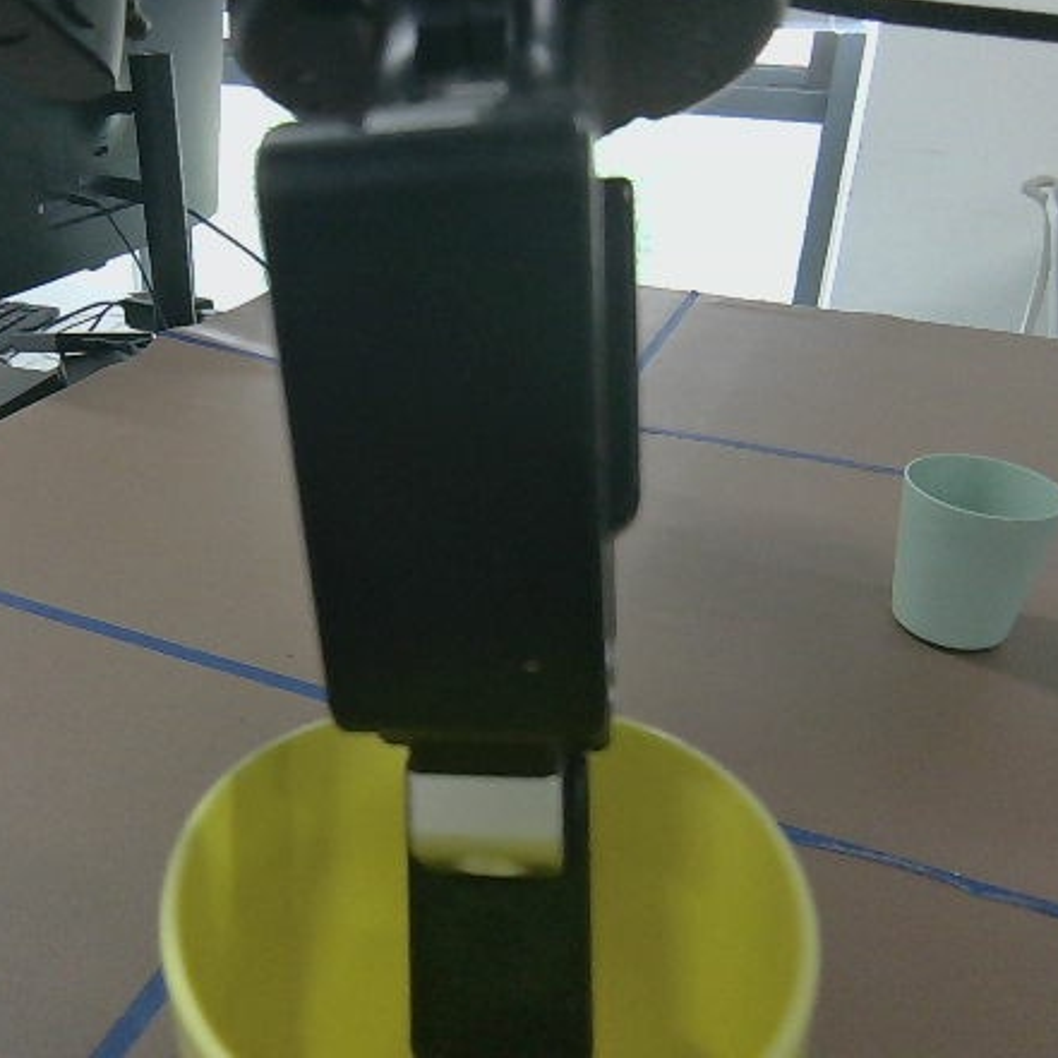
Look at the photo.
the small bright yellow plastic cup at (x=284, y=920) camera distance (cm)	14.5
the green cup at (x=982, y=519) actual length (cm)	10.1
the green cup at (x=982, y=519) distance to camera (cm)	54.4
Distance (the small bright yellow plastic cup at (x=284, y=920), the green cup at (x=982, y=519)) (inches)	19.7
